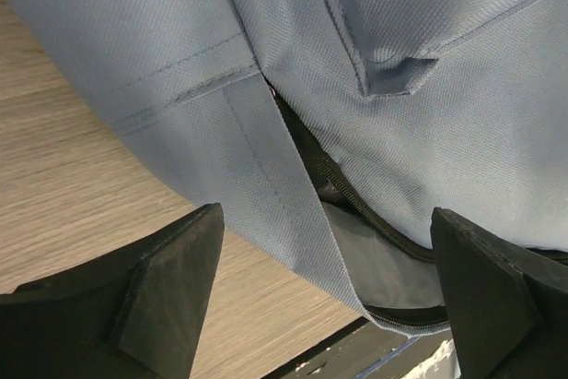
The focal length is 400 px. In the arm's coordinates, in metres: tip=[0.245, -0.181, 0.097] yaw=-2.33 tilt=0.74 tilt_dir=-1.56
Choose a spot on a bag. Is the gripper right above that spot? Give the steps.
Bag: pixel (344, 83)
Going straight down, the gripper lands at: (307, 199)
Error right in the image ~ 0.019 m
Error up in the image ~ 0.044 m
Image right, in the arm's axes = (cos(yaw), sin(yaw)) = (cos(-2.33), sin(-2.33)) = (-0.688, -0.725)
Image up, in the arm's axes = (-sin(yaw), cos(yaw)) = (0.725, -0.688)
Move = error right * image right + error up * image up = 0.019 * (-0.688, -0.725) + 0.044 * (0.725, -0.688) = (0.019, -0.044) m
Target = tip + move = (0.245, -0.181) + (0.019, -0.044) = (0.264, -0.225) m
Distance to move = sqrt(0.019**2 + (-0.044)**2) = 0.048 m
Lined up (within 0.02 m)? 0.048 >= 0.02, so no
